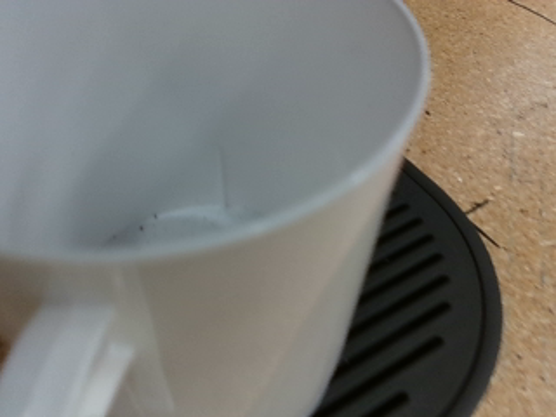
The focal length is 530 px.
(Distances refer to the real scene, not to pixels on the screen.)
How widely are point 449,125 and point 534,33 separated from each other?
0.095 metres

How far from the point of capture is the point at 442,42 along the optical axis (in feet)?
0.902

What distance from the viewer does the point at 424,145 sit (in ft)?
0.734

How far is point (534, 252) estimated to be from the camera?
0.615 feet

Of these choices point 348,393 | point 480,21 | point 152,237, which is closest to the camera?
point 348,393

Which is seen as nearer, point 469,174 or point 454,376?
point 454,376

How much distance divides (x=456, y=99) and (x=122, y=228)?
0.542 ft

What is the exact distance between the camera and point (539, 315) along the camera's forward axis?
171 mm

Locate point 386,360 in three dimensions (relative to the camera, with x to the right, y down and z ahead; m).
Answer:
(0.024, 0.037, 0.129)

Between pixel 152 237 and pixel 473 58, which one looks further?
pixel 473 58

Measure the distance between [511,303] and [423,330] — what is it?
0.183 ft

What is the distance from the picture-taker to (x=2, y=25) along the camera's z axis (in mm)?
104

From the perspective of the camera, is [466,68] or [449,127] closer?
[449,127]

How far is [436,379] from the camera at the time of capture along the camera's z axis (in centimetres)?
12.6

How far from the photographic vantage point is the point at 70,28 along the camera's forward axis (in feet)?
0.374

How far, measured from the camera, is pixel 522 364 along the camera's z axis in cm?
16.0

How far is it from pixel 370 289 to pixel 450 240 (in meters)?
0.029

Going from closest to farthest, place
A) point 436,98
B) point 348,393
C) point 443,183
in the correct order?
point 348,393
point 443,183
point 436,98

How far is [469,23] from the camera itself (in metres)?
0.287

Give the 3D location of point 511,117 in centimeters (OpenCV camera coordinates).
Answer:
(9.9, -4.0, 23.6)

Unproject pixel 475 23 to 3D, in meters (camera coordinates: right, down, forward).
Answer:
(0.101, -0.099, 0.287)

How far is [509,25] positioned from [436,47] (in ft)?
0.159
